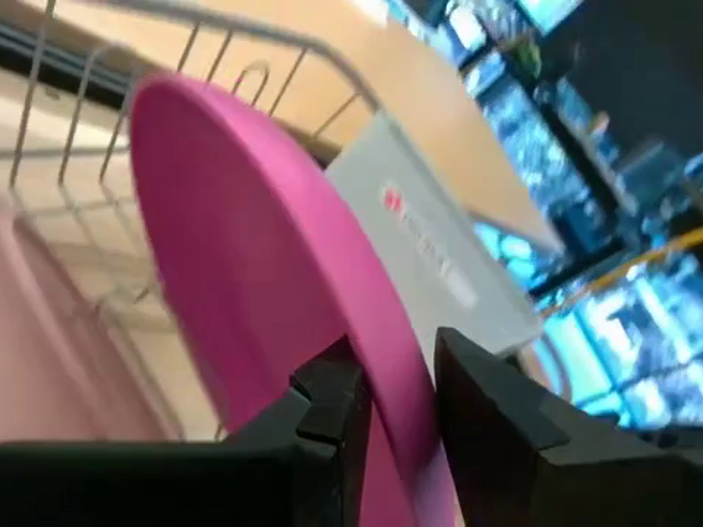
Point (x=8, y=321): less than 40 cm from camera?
yes
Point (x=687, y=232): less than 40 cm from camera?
no
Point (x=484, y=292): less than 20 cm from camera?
no
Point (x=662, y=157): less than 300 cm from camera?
yes
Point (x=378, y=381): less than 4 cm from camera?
no
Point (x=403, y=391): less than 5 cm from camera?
no
